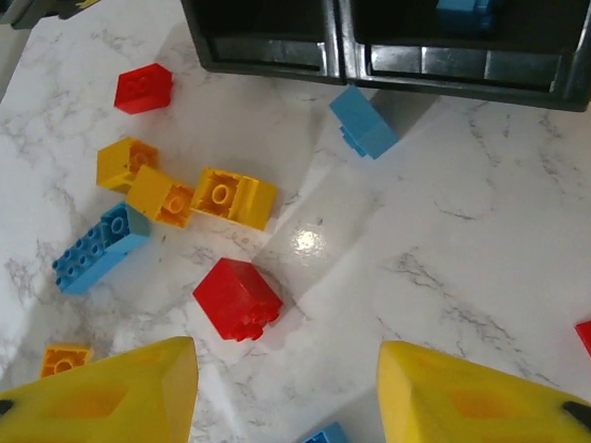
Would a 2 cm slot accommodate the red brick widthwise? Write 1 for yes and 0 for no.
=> 0
